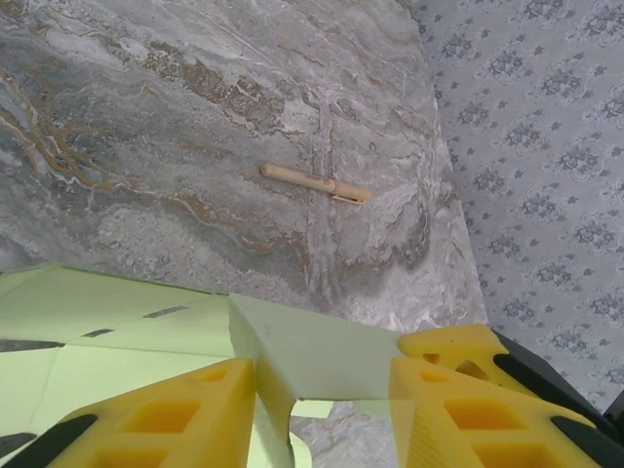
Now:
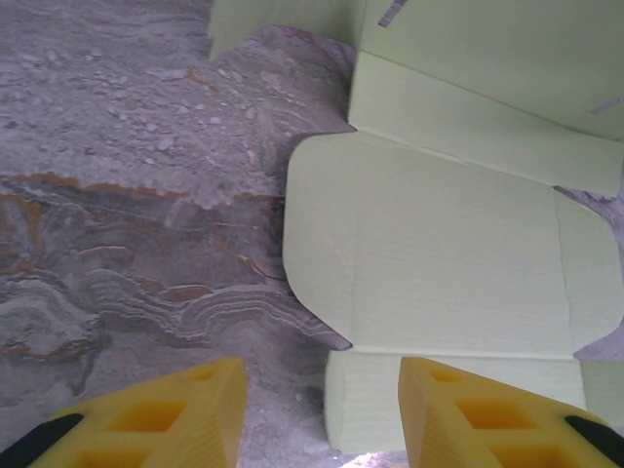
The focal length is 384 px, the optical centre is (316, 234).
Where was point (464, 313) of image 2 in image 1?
out of view
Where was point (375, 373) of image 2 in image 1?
out of view
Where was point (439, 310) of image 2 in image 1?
out of view
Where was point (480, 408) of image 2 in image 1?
on the gripper
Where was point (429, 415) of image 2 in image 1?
on the gripper
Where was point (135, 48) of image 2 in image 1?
out of view
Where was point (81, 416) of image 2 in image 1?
on the gripper
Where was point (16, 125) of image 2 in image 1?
out of view
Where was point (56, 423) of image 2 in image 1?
on the gripper
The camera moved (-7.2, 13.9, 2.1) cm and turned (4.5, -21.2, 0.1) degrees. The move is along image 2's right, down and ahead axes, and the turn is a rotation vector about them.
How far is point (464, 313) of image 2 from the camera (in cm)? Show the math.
Same point in image 1: out of view, so can't triangulate
Estimated depth ≈ 19.4 cm
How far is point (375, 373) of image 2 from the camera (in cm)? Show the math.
Same point in image 1: out of view, so can't triangulate
Estimated depth ≈ 16.2 cm
